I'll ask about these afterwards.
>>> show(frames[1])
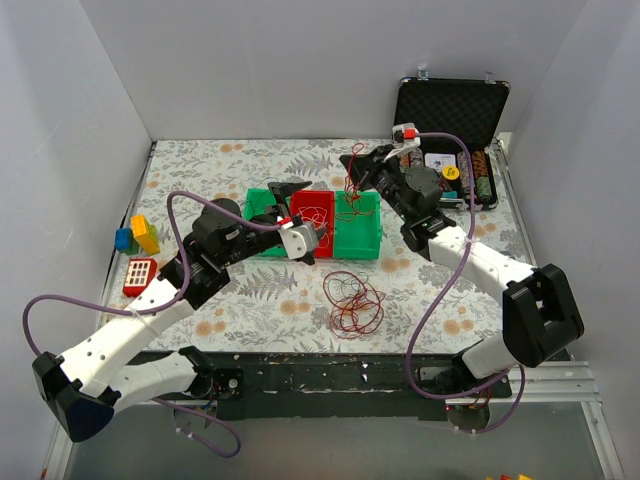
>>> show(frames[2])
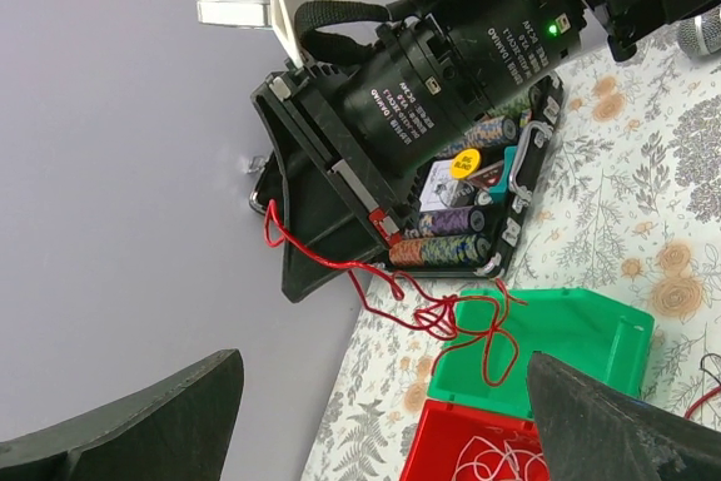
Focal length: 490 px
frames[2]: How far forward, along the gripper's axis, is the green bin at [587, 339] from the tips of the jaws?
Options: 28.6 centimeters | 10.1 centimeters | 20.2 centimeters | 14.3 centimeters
20.2 centimeters
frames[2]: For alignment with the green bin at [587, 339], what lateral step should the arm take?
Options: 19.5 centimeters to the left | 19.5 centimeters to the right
19.5 centimeters to the right
